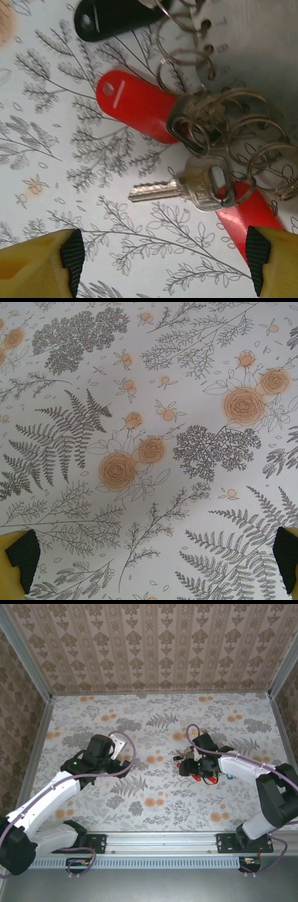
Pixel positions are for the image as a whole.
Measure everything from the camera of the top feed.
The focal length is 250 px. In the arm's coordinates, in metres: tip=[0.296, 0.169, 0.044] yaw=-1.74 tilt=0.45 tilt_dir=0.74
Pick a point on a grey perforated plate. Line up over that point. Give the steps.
Grey perforated plate: pixel (289, 66)
Where the gripper would land: (186, 207)
Error right in the image: about 0.040 m
Error up in the image: about 0.063 m
Image right, in the arm's axes = (cos(yaw), sin(yaw)) = (cos(-1.74), sin(-1.74)) = (-0.168, -0.986)
Image up, in the arm's axes = (-sin(yaw), cos(yaw)) = (0.986, -0.168)
Move = error right * image right + error up * image up = 0.040 * (-0.168, -0.986) + 0.063 * (0.986, -0.168) = (0.055, -0.050) m
Goal = tip + move = (0.296, 0.169) + (0.055, -0.050) = (0.351, 0.119) m
Distance to move = sqrt(0.055^2 + (-0.050)^2) = 0.074 m
Already lined up (within 0.02 m)? 0.074 >= 0.02, so no
